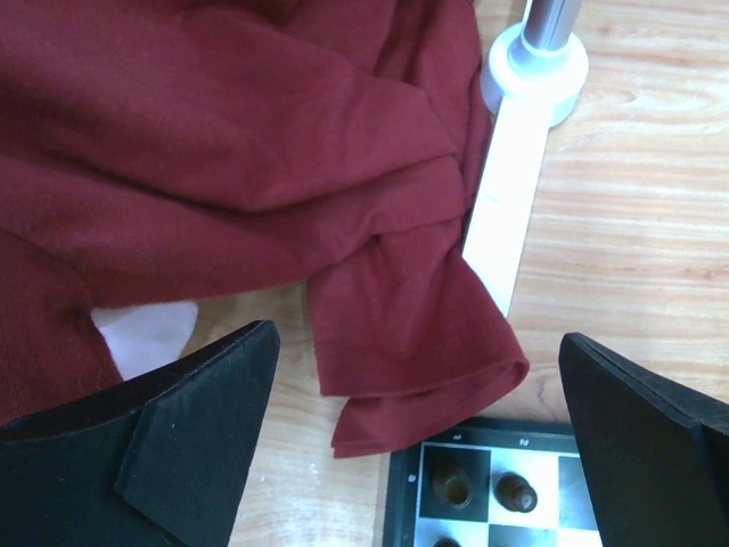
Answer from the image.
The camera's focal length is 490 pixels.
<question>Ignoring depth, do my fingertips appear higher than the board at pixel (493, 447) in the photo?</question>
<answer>yes</answer>
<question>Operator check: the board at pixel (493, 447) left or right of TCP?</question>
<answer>right</answer>
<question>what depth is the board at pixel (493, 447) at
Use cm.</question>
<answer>23.0</answer>
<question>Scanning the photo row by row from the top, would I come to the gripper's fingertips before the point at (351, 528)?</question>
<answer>yes</answer>
